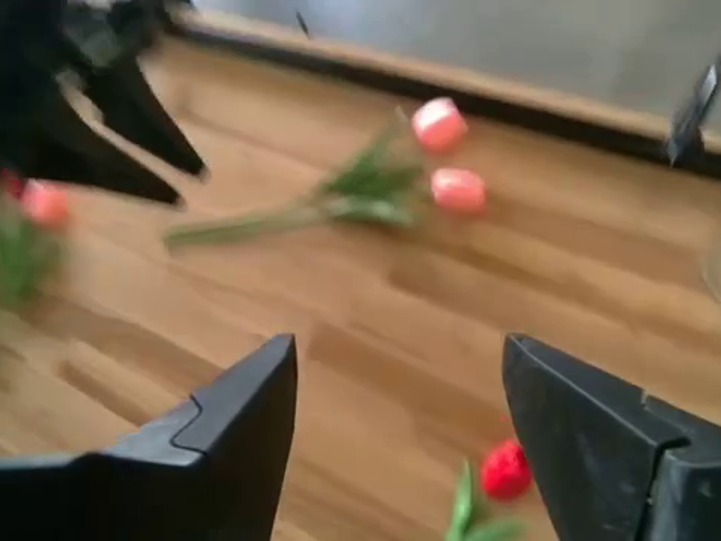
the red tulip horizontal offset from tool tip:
93 mm right
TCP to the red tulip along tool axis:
187 mm
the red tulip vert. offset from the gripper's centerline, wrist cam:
209 mm down
